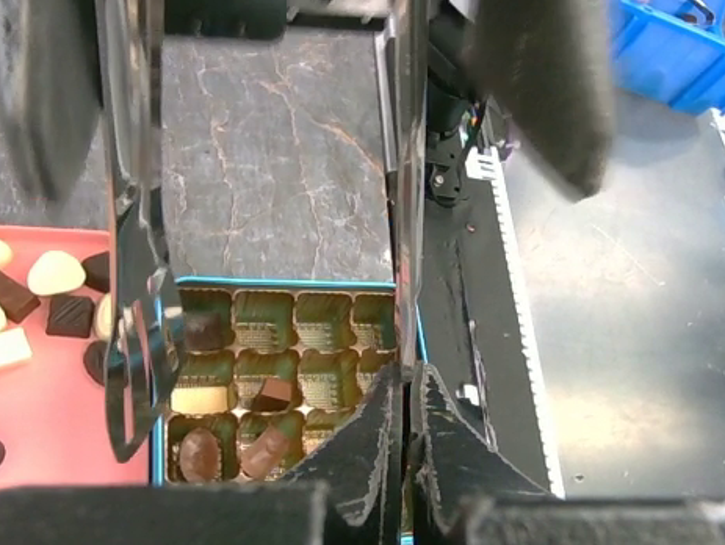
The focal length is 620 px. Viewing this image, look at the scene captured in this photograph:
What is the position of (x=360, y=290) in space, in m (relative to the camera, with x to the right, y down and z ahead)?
(-0.001, 0.014, 0.459)

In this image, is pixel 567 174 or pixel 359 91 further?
pixel 359 91

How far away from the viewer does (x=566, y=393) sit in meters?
0.535

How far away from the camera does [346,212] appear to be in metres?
0.553

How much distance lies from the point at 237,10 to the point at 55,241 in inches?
14.03

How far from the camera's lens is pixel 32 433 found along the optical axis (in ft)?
1.290

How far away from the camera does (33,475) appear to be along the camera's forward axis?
382 millimetres

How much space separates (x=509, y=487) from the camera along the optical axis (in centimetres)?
7.5

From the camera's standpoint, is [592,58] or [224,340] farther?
[224,340]

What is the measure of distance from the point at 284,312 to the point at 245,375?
54 millimetres

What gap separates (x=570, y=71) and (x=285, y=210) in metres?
0.440

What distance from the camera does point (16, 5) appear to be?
9.0 cm

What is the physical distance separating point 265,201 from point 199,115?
0.098 meters

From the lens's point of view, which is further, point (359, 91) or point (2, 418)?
point (359, 91)

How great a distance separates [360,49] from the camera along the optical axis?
656 mm

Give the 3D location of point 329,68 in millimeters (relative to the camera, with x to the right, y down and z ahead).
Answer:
(-32, -204, 629)

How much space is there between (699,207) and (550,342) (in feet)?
1.064

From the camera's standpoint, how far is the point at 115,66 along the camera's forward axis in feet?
0.468

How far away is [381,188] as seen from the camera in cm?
57.8

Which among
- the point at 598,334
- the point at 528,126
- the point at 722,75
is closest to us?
the point at 528,126

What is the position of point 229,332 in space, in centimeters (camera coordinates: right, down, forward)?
(-9.2, 4.2, 43.5)

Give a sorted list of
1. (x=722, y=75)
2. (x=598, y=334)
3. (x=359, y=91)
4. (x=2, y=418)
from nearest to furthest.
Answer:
(x=2, y=418), (x=598, y=334), (x=359, y=91), (x=722, y=75)

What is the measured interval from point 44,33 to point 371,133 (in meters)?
0.519
